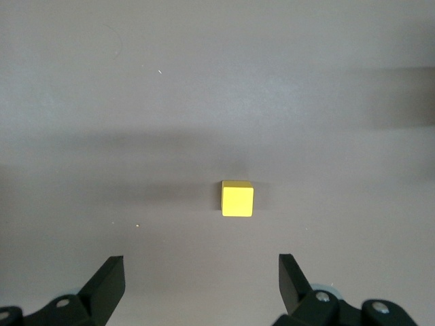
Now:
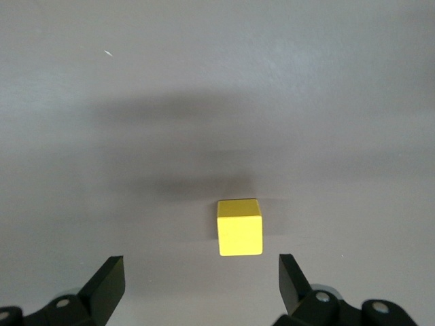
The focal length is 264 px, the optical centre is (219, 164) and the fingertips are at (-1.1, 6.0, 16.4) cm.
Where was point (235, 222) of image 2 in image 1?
[234, 191]
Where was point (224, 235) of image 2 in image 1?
[226, 200]
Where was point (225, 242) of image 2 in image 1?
[226, 205]
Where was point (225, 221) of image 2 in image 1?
[227, 189]
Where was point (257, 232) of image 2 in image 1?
[249, 199]
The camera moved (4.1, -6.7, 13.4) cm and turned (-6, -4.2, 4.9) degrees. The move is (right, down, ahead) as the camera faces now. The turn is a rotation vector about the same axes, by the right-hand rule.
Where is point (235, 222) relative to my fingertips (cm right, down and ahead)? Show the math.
Match in image 1: (234, 191)
Lens distortion: small
Corrected for the turn = (234, 191) rotated by (6, 4.2, -4.9) degrees = (254, 161)
Disparity in y = 161 − 222 = -61 px
Pixels from centre = 161 − 164 = -3 px
Depth = (focal length × move down − pixels from centre × move ahead) / disparity = (264 × (-6.7) − (-3) × 13.4) / (-61) = (-1768.8 − (-40.2)) / (-61) = -1728.6 / (-61) = 28.3 cm
Right of the camera = (x − centre x) × depth / focal length = (235 − 219) × 28.3 / 264 = 1.7 cm
Down from the camera = (y − centre y) × depth / focal length = (222 − 164) × 28.3 / 264 = 6.2 cm
Offset = (right, down, depth) − fingertips = (1.7, 6.2, 28.3) − (-1.1, 6.0, 16.4) = (2.8, 0.2, 11.9) cm
Between the fingers? no
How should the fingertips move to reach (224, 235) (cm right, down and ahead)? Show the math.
Match in image 1: (226, 200)
Lens distortion: small
Corrected for the turn = (226, 200) rotated by (6, 4.2, -4.9) degrees = (247, 171)
Disparity in y = 171 − 235 = -64 px
Pixels from centre = 171 − 164 = 7 px
Depth = (focal length × move down − pixels from centre × move ahead) / disparity = (264 × (-6.7) − 7 × 13.4) / (-64) = (-1768.8 − 93.8) / (-64) = -1862.6 / (-64) = 29.1 cm
Right of the camera = (x − centre x) × depth / focal length = (224 − 219) × 29.1 / 264 = 0.6 cm
Down from the camera = (y − centre y) × depth / focal length = (235 − 164) × 29.1 / 264 = 7.8 cm
Offset = (right, down, depth) − fingertips = (0.6, 7.8, 29.1) − (-1.1, 6.0, 16.4) = (1.7, 1.8, 12.7) cm
Between the fingers? no
